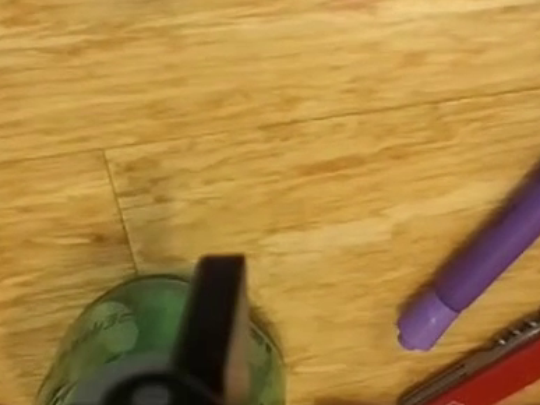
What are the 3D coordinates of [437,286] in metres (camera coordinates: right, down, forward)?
(0.069, 0.035, 0.416)

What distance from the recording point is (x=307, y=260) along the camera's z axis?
425 millimetres

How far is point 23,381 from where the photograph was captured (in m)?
0.460

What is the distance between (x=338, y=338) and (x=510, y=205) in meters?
0.096

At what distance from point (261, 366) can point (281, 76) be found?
0.114 metres

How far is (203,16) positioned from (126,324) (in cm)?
11.8

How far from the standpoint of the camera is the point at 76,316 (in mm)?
443

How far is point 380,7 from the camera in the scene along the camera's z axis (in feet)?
1.236

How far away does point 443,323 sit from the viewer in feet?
1.368

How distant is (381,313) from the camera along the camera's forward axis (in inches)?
17.11

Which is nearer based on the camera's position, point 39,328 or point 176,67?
point 176,67

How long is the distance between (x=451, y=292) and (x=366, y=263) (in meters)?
0.037

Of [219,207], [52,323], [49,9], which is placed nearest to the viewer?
[49,9]

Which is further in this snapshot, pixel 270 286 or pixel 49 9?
pixel 270 286

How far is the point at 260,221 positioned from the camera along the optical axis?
41.7 centimetres

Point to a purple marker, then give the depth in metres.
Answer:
(512, 238), 0.398 metres

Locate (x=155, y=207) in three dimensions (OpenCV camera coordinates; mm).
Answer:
(-46, 2, 417)

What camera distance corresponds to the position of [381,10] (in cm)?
37.7
